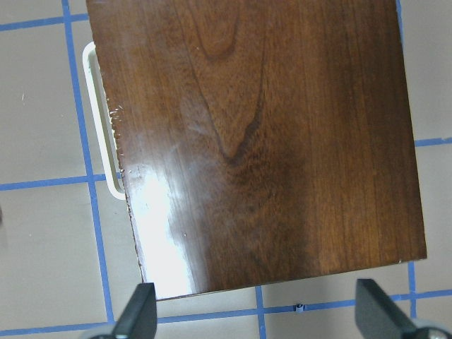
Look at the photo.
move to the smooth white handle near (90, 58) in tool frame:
17.1 centimetres to the left, 16.0 centimetres up and 22.9 centimetres forward
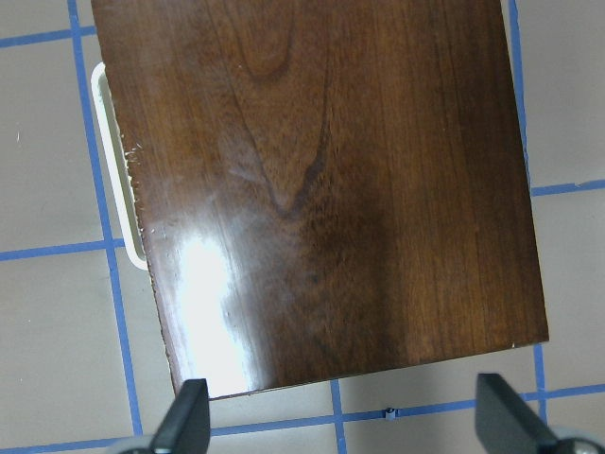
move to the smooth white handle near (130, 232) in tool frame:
16.6 centimetres to the left, 2.9 centimetres up and 22.6 centimetres forward
